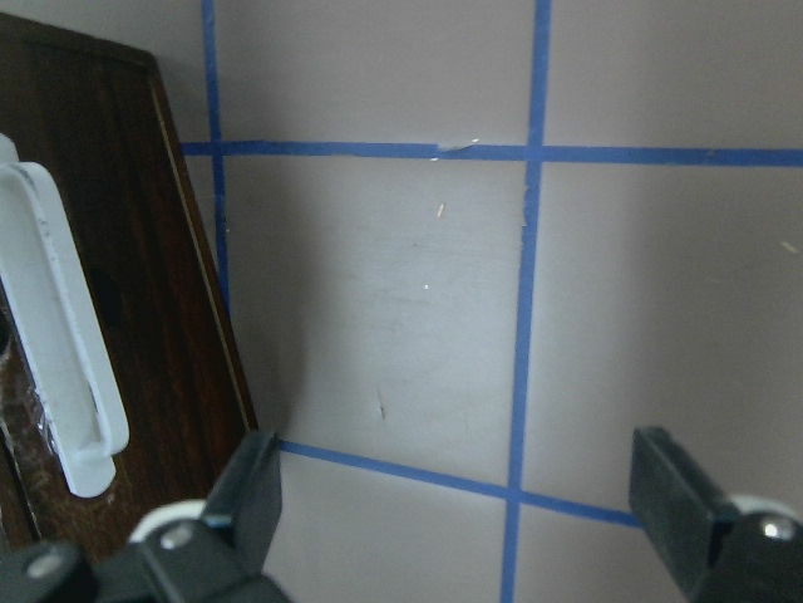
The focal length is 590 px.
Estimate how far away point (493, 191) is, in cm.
37.6
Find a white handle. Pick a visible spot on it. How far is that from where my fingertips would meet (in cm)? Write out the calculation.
Where the fingertips would meet: at (453, 441), depth ≈ 15.9 cm
White handle: at (40, 264), depth ≈ 30.4 cm
Forward = object depth - fingertip depth = 30.4 - 15.9 = 14.5 cm
Right of the fingertips ≈ -20.4 cm
Down from the fingertips ≈ -5.7 cm
Straight-line distance = √(forward² + right² + down²) = √(14.5² + (-20.4)² + (-5.7)²) = 25.7 cm
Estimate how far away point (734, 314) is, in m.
0.344
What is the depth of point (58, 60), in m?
0.358
